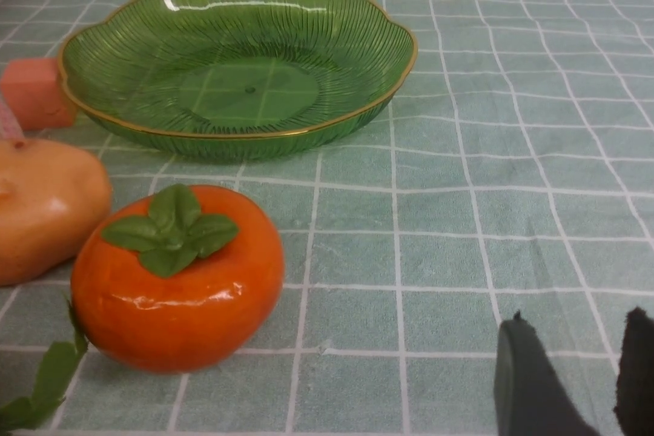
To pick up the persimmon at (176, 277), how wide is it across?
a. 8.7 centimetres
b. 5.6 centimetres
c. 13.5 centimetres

a. 8.7 centimetres

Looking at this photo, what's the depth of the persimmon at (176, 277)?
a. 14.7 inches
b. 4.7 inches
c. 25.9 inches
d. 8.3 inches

d. 8.3 inches

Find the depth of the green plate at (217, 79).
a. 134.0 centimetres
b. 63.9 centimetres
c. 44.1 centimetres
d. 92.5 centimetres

c. 44.1 centimetres

